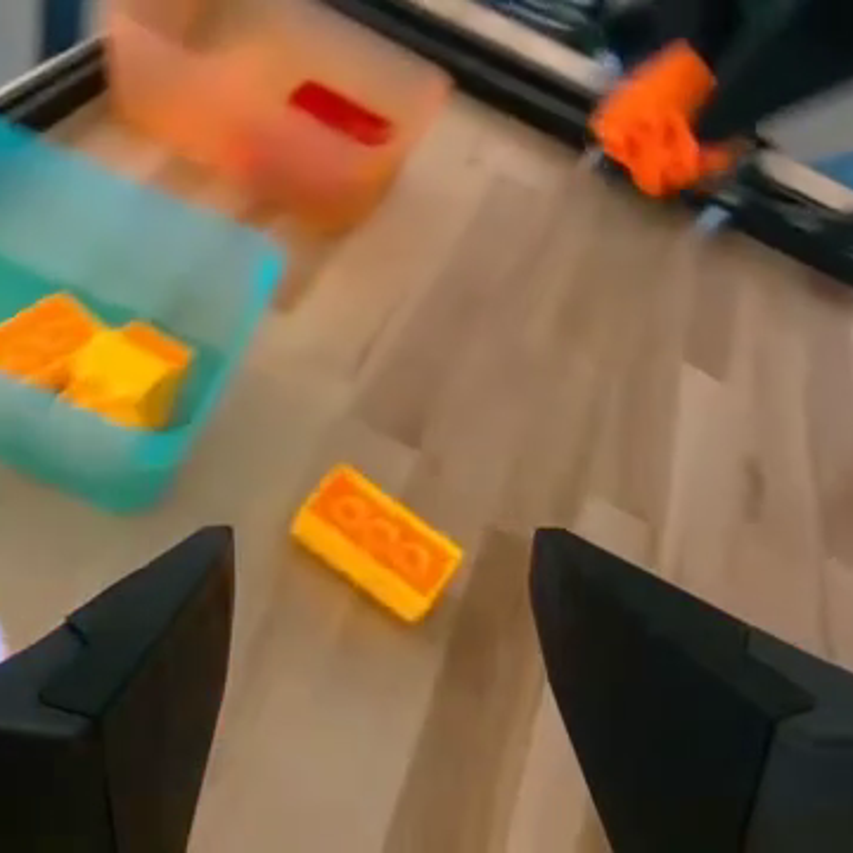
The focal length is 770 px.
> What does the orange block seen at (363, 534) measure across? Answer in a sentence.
To grasp the orange block seen at (363, 534), the gripper must open about 1.5 in.
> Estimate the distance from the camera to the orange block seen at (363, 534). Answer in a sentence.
Seen from the camera, the orange block seen at (363, 534) lies at a depth of 12.6 in.
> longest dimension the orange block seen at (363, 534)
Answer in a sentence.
The physical length of the orange block seen at (363, 534) comes to roughly 2.6 in.
